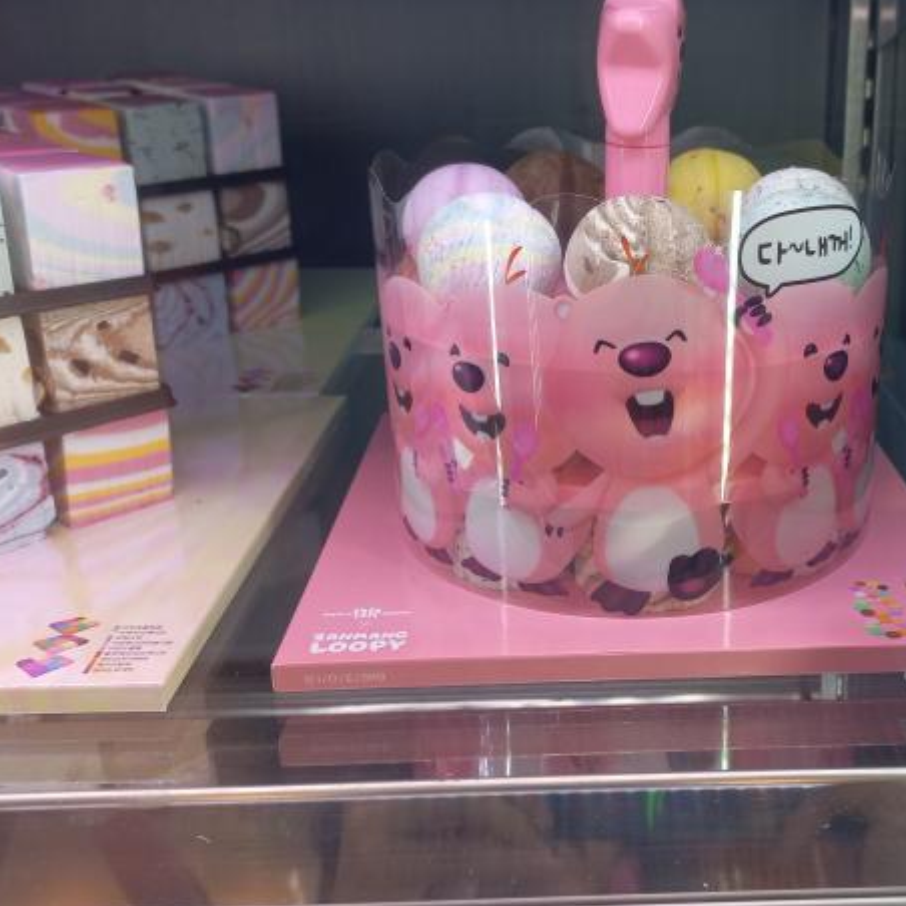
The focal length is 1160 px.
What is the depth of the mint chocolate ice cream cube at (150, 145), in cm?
67.0
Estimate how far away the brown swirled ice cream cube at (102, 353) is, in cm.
45.3
